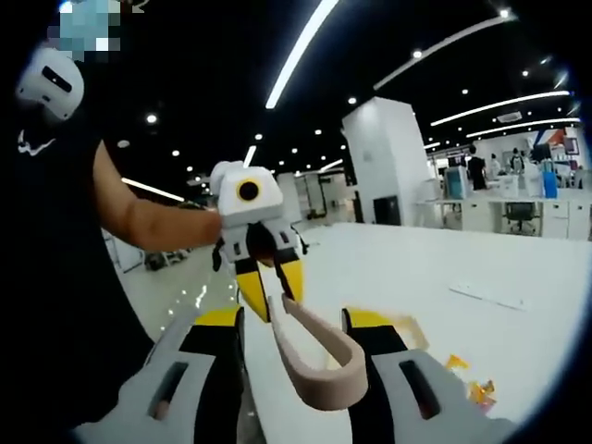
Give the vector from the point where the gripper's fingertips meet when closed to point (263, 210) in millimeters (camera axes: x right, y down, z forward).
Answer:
(-46, -71, 101)

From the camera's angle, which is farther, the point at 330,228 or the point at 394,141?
the point at 394,141

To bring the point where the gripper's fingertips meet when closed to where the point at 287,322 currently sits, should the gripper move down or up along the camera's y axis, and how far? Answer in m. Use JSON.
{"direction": "down", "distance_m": 0.229}

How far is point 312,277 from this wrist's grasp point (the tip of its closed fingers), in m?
0.702

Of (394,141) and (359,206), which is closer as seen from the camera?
(394,141)

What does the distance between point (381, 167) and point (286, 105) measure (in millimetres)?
1949

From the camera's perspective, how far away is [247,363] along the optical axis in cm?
35.5

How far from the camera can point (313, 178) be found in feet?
18.355

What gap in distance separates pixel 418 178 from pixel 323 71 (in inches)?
89.83

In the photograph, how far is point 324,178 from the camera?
216.22 inches

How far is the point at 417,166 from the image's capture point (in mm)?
2760

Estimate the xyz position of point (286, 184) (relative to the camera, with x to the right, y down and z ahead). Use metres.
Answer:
(-0.184, -1.168, 5.810)

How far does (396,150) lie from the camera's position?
2613mm

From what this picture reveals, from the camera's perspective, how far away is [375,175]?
10.061 ft

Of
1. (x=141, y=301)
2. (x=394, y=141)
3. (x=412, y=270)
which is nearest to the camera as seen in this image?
(x=412, y=270)

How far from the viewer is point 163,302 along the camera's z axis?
2.817m

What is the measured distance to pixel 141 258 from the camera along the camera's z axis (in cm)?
505.8

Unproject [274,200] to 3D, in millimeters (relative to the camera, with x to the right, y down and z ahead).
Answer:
(-21, -27, 228)

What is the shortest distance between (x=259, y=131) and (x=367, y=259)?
147.86 inches

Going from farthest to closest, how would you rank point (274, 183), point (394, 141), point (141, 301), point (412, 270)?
point (141, 301), point (394, 141), point (412, 270), point (274, 183)

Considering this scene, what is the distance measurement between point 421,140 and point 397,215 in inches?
64.37

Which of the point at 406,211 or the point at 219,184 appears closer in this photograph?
the point at 219,184

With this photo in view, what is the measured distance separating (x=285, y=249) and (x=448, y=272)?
2.113 feet

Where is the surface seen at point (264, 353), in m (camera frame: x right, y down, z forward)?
(-0.067, 0.309, 0.388)

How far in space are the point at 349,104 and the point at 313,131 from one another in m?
1.271

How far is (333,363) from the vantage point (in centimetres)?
30.3

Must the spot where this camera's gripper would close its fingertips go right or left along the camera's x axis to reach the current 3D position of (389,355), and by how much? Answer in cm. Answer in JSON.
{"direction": "right", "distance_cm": 2.6}
